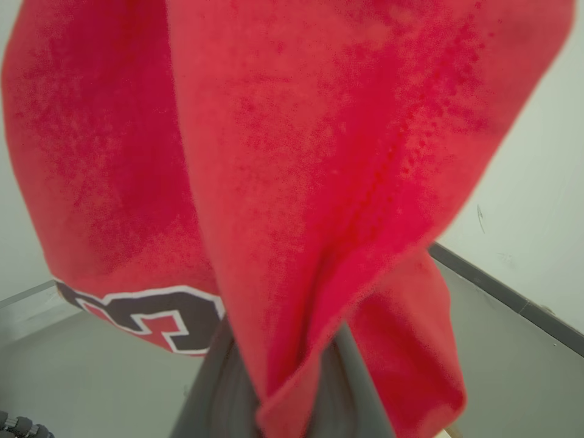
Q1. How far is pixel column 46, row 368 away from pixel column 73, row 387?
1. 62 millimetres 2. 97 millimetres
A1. 2. 97 millimetres

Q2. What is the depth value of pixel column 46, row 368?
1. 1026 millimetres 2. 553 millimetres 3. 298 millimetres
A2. 2. 553 millimetres

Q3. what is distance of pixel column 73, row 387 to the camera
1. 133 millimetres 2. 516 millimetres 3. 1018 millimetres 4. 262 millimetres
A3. 2. 516 millimetres

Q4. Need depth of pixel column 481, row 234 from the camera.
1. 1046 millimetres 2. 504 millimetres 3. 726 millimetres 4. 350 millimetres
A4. 3. 726 millimetres

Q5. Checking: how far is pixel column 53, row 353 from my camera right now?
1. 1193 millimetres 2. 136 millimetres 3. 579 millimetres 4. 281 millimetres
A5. 3. 579 millimetres

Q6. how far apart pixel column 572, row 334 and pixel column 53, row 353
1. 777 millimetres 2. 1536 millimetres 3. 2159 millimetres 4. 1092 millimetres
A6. 4. 1092 millimetres

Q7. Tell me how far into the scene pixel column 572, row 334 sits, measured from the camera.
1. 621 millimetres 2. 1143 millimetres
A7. 1. 621 millimetres

